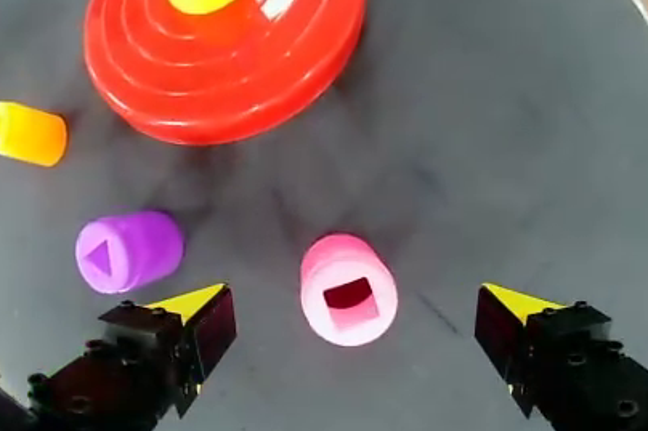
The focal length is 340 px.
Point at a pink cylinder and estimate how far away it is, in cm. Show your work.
Pixel: (348, 290)
Endpoints: (300, 290), (395, 290)
Apparent size = 395 - 300 = 95 px
Real size ~ 3.3 cm
Distance from the camera = focal length * real size / apparent size = 340 * 3.3 / 95 = 11.8 cm
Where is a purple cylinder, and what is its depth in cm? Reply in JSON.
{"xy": [124, 250], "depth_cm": 10.4}
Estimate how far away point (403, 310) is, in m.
0.165
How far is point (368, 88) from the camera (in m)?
0.174
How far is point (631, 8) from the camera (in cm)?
21.5
